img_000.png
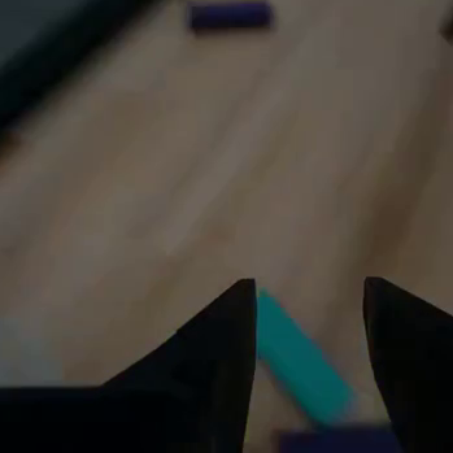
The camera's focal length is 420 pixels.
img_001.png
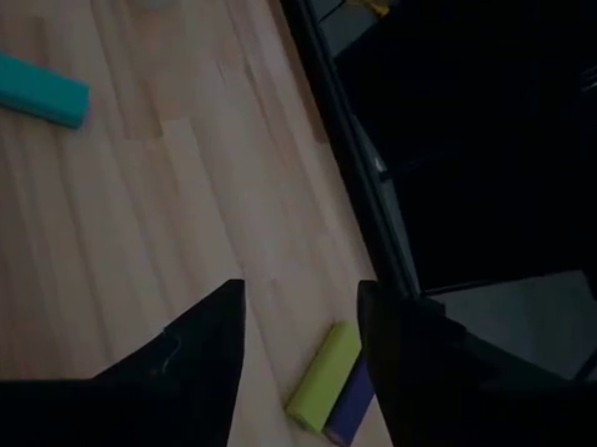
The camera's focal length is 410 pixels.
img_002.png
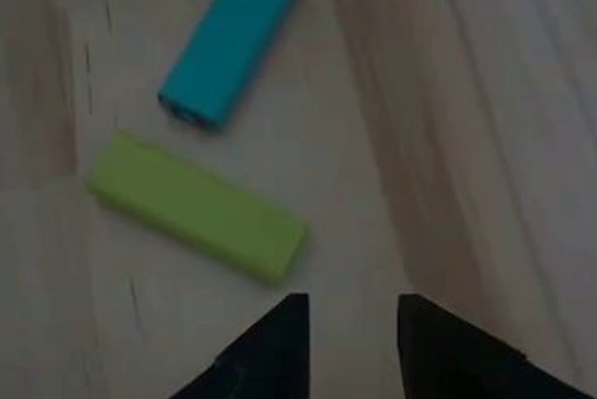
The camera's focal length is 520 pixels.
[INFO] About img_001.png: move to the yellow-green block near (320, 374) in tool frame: Right: 3 cm; down: 13 cm; forward: 12 cm.
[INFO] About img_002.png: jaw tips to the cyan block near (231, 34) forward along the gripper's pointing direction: 11 cm.
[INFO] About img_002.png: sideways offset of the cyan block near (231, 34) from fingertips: Left: 4 cm.
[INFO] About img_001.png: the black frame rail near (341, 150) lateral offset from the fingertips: Right: 6 cm.
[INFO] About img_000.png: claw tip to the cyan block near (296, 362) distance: 12 cm.
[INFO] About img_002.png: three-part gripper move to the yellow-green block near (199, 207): Left: 5 cm; up: 0 cm; forward: 7 cm.
